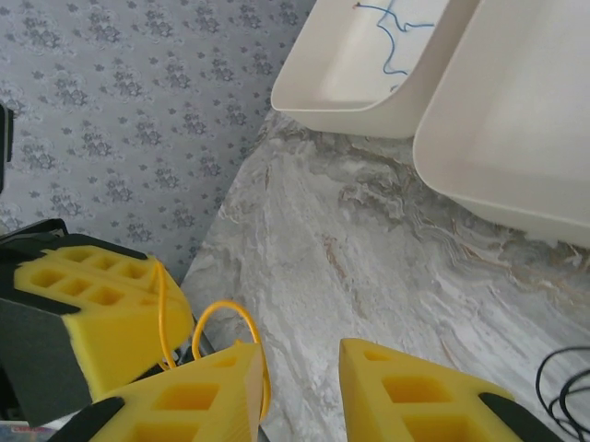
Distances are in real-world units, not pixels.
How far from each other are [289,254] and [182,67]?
417 mm

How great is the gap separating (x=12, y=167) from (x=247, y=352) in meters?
0.650

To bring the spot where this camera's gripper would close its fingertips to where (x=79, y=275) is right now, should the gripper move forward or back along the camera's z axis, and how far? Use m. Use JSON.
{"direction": "forward", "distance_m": 0.042}

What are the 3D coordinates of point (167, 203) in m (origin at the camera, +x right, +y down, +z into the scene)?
(-0.249, -0.036, 0.695)

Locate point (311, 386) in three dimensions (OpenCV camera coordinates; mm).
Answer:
(15, 166, 361)

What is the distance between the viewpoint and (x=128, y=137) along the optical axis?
0.630 meters

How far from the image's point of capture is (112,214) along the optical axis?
64.8 centimetres

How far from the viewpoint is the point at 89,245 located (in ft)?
0.515

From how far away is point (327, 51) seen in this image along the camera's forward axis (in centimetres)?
53.2

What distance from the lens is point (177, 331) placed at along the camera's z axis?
5.27 inches

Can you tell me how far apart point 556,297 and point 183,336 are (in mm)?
237

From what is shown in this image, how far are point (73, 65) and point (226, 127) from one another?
26.9 cm

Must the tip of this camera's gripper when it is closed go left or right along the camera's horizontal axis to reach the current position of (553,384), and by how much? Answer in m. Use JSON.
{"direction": "right", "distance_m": 0.158}

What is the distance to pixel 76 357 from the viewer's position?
118mm

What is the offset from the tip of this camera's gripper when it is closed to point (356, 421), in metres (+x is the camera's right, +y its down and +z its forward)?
(0.011, 0.005, -0.021)

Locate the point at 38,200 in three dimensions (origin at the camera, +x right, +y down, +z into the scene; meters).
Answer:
(-0.422, -0.035, 0.583)

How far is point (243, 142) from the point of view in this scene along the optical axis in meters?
0.742

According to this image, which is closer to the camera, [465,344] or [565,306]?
[565,306]

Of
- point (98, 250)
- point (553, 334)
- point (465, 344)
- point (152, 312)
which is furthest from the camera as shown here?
point (465, 344)

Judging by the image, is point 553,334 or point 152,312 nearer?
point 152,312

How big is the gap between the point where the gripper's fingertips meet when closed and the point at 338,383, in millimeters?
275

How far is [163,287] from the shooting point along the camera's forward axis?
0.139 metres

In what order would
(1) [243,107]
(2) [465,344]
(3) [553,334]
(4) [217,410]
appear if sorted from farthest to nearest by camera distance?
1. (1) [243,107]
2. (2) [465,344]
3. (3) [553,334]
4. (4) [217,410]

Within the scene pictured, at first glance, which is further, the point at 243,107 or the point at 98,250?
the point at 243,107

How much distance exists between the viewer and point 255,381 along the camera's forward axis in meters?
0.083

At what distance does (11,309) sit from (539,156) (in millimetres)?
331

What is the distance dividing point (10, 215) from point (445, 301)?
0.647 m
